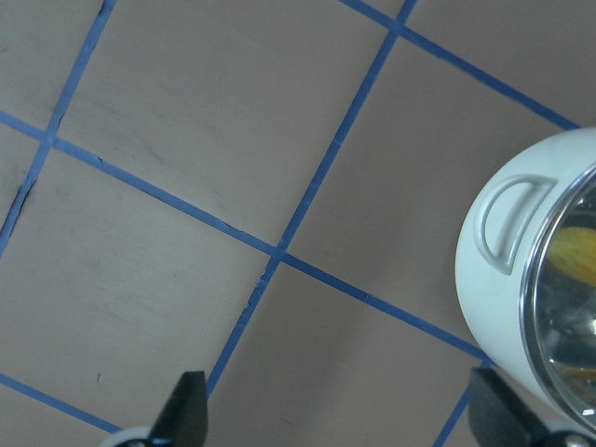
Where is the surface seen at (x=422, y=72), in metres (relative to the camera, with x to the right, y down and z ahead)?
(0.112, -0.141, 0.402)

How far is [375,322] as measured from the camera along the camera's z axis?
0.43 meters

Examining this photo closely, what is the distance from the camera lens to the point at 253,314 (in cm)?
42.7

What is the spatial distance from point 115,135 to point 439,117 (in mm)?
304

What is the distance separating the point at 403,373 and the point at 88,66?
0.42m

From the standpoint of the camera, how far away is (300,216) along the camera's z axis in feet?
1.37

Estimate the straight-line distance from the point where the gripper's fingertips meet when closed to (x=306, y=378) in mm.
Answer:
293

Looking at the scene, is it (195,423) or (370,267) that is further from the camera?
(370,267)

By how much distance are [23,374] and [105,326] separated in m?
0.10

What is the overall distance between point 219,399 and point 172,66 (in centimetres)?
32.8

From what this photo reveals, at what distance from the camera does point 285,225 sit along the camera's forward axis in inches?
16.41

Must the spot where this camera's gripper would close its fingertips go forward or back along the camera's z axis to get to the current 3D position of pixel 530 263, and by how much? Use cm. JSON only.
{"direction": "forward", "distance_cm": 12.6}

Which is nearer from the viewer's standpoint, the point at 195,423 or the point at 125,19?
the point at 195,423

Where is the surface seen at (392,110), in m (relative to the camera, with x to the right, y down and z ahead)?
(0.085, -0.106, 0.406)

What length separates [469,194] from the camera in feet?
1.37

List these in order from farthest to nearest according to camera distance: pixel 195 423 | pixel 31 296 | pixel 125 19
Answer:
pixel 31 296, pixel 125 19, pixel 195 423

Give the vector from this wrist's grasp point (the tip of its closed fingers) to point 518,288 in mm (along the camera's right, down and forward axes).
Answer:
(136, -14, 134)

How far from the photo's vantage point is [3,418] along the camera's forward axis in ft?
1.43

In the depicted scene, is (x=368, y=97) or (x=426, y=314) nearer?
(x=368, y=97)

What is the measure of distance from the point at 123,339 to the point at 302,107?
11.28 inches

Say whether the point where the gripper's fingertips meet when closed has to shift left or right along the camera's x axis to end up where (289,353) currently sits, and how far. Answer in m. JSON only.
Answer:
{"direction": "left", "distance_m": 0.025}

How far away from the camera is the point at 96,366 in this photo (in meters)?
0.43

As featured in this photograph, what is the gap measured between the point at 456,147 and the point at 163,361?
0.36 metres

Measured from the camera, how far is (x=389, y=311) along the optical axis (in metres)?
0.43

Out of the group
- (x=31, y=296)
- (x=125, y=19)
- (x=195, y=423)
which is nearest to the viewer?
(x=195, y=423)

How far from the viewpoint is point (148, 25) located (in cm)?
39.2

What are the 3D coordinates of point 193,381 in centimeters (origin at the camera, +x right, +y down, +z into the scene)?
(-3.5, 5.0, 13.7)
